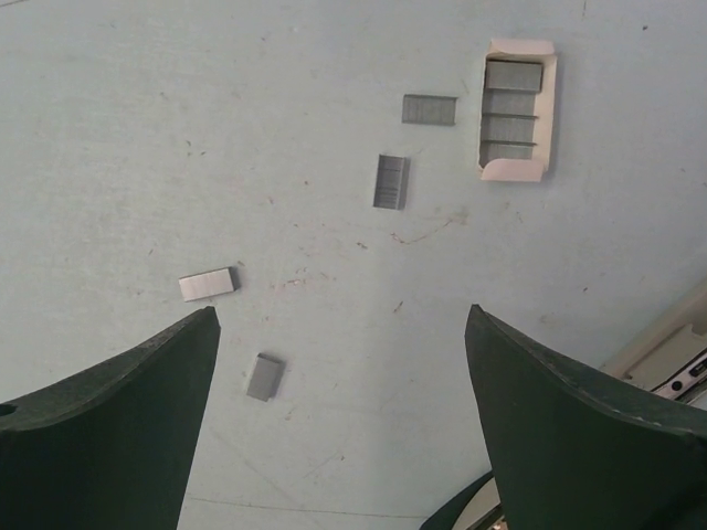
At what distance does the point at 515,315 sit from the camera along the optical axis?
0.823 ft

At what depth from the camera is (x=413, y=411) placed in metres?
0.257

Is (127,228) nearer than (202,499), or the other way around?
(127,228)

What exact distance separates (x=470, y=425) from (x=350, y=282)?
0.102 meters

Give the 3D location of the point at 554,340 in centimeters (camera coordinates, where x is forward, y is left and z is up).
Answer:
(25.3, -10.6, -4.0)

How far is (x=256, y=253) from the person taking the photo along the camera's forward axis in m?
0.244

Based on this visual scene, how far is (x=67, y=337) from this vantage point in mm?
249

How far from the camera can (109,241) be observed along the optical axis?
0.242m

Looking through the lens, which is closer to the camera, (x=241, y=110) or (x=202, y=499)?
(x=241, y=110)

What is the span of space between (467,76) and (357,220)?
0.291ft

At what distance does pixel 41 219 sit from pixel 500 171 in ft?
0.759

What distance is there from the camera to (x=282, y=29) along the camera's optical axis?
0.230m

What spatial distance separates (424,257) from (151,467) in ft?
0.573

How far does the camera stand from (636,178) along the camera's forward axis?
0.794 ft

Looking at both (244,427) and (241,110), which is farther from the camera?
(244,427)

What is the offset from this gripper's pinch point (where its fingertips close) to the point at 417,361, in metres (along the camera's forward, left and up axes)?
(0.104, -0.038, -0.034)

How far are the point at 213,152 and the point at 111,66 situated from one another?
0.065 metres

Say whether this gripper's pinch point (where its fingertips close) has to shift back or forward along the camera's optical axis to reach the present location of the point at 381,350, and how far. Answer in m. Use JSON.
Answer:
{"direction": "forward", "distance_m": 0.103}

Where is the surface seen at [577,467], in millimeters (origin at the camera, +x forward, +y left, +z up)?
(79, -37, -33)

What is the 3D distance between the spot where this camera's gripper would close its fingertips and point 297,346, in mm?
108

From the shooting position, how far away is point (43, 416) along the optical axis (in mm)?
69

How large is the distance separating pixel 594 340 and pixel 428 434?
0.334 ft

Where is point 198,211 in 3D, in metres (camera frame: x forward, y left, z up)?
(0.241, 0.079, 0.027)

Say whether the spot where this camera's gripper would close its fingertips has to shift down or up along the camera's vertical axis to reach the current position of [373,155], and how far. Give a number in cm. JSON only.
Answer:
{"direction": "up", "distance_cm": 7.2}

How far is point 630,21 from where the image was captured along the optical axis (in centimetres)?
23.2
